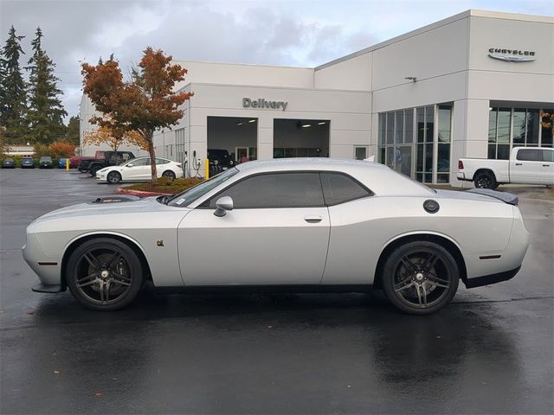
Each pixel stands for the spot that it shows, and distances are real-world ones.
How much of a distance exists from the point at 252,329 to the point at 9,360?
2022mm

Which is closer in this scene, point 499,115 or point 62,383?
point 62,383

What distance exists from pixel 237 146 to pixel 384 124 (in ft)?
47.5

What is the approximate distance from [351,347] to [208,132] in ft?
131

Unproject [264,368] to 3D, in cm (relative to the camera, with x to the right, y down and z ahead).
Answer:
(-10, 123, 424)

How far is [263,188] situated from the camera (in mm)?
5559

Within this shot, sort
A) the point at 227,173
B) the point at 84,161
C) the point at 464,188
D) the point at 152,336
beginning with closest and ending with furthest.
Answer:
the point at 152,336, the point at 227,173, the point at 464,188, the point at 84,161

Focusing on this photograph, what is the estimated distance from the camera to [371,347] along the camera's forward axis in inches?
187

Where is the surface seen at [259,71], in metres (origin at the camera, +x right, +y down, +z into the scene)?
(-1.48, -11.35, 46.44)

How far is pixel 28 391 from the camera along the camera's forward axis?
12.6 ft

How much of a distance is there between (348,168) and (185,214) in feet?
5.63

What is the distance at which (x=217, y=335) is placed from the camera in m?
4.96

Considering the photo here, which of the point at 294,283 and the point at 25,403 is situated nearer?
the point at 25,403

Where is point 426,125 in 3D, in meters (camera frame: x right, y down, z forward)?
(7.63, -4.18, 28.52)

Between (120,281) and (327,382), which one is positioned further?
(120,281)

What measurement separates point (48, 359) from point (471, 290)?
15.5ft

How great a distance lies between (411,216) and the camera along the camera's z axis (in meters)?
5.43

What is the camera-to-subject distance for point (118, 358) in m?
4.43

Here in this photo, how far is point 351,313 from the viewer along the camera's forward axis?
18.7ft

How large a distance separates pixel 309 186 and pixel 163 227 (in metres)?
1.49

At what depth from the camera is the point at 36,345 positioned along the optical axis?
4.71 m

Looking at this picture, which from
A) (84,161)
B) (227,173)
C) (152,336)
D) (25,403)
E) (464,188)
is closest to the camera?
(25,403)

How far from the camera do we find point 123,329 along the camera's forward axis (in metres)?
5.09
